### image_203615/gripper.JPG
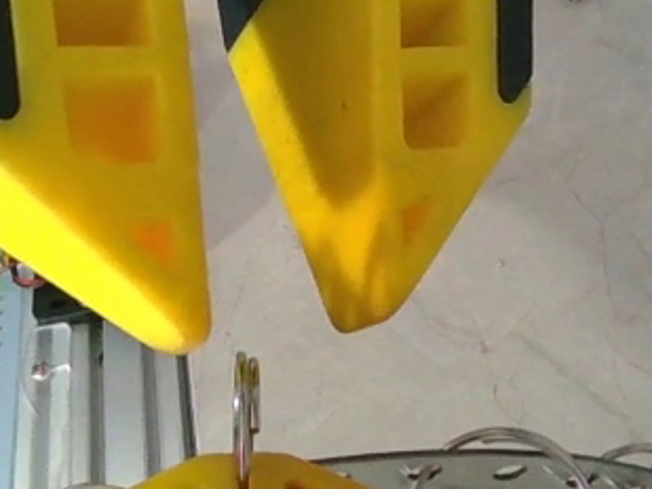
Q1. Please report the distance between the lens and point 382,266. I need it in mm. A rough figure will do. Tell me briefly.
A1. 110 millimetres, roughly.

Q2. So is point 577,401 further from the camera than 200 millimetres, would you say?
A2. yes

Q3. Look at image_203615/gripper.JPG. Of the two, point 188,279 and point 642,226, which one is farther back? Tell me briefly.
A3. Point 642,226 lies farther out.

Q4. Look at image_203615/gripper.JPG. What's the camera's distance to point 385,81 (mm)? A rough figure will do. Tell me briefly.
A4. Around 107 millimetres.

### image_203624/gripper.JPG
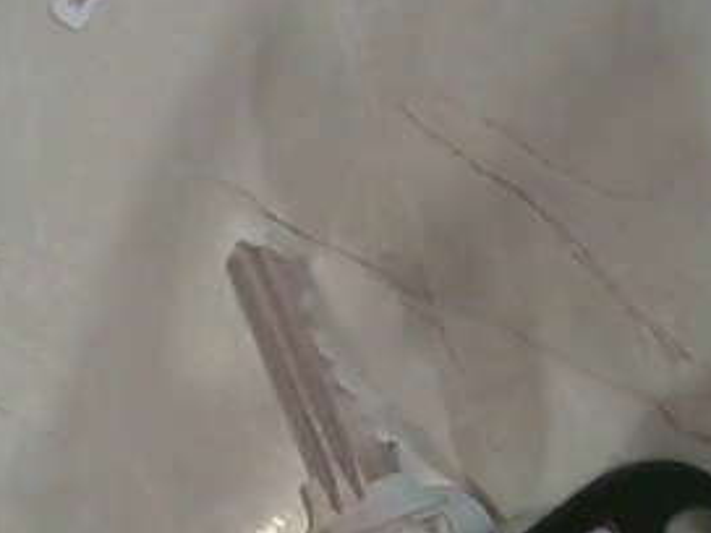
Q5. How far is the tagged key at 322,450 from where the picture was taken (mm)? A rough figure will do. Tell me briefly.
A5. Around 116 millimetres.

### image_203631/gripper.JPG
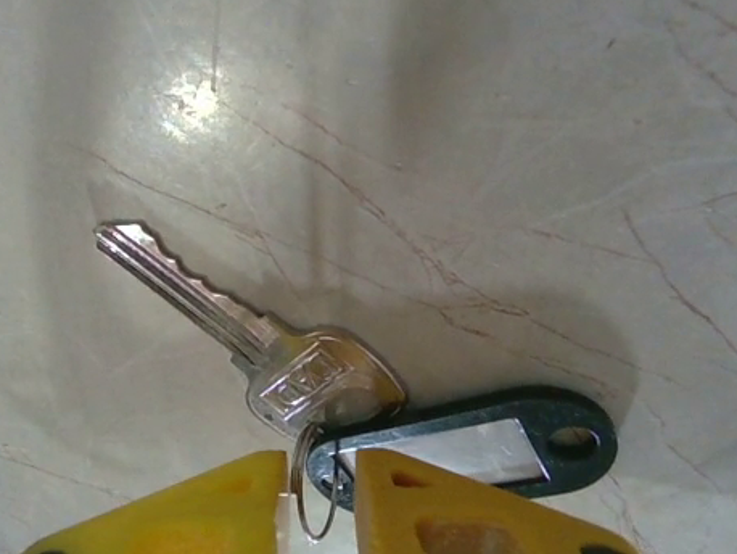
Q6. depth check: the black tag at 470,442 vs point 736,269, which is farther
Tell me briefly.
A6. The black tag at 470,442, I'd say.

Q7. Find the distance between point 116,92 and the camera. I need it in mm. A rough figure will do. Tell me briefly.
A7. Roughly 77 millimetres from the viewpoint.

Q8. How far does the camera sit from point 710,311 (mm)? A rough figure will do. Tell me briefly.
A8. Estimated at 80 millimetres.

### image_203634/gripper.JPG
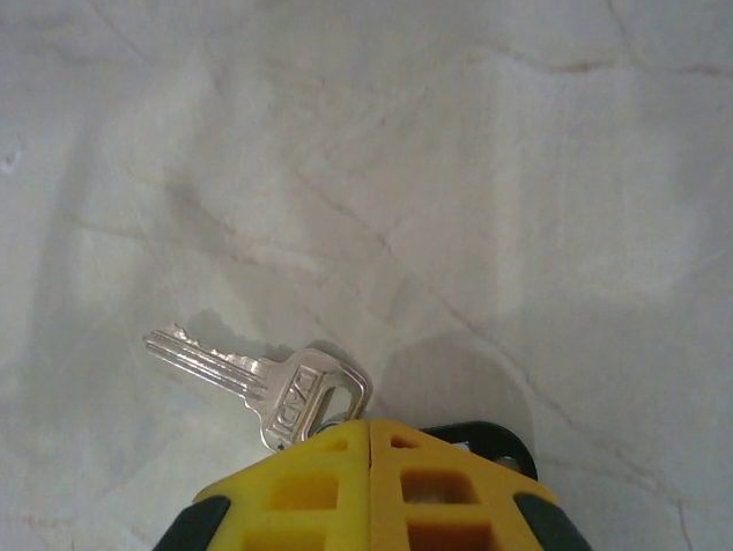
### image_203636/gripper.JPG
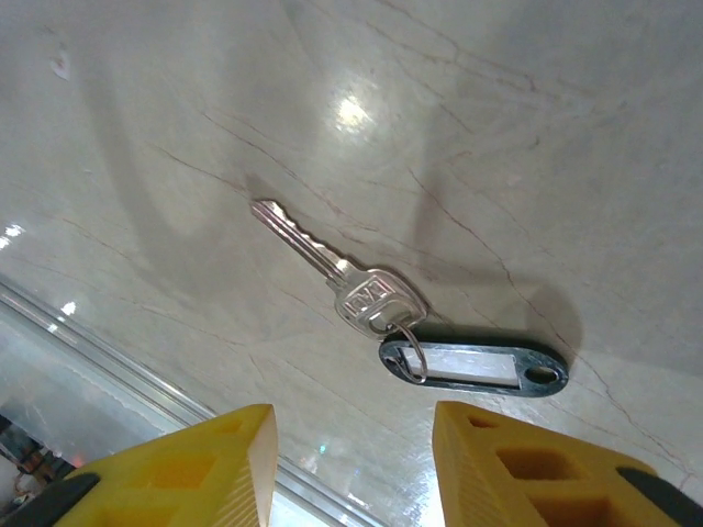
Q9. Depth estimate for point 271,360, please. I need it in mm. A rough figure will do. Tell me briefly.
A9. I'd say 165 millimetres.

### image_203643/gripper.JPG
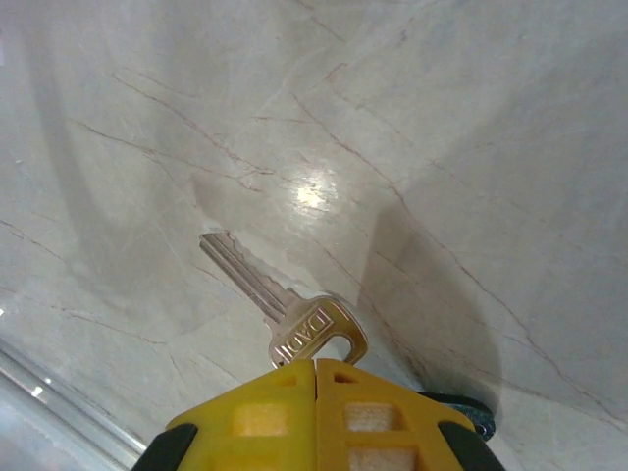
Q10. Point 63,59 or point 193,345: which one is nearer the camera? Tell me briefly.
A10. Point 63,59 is closer to the camera.

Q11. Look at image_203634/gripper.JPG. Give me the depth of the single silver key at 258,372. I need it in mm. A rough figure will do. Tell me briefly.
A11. Approximately 109 millimetres.

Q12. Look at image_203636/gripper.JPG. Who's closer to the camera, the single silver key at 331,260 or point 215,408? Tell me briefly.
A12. The single silver key at 331,260 is nearer.

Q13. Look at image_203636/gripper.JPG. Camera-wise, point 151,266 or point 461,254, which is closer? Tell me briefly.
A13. Going with point 461,254.

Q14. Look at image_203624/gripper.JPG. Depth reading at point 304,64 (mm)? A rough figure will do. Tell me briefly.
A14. Roughly 117 millimetres.

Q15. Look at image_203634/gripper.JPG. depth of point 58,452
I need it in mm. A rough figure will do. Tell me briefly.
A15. About 120 millimetres from the camera.

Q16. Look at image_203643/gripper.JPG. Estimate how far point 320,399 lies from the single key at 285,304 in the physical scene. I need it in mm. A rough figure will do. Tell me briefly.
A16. Just about 40 millimetres.

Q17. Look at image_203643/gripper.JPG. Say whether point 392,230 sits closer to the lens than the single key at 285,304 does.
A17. yes

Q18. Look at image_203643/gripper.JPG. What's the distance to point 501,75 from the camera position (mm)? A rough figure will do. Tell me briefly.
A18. The camera is 64 millimetres from point 501,75.

